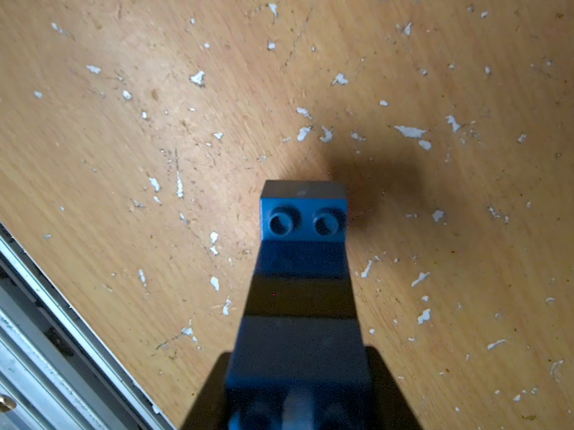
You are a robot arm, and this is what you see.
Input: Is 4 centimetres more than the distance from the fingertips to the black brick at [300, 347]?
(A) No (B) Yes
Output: (B) Yes
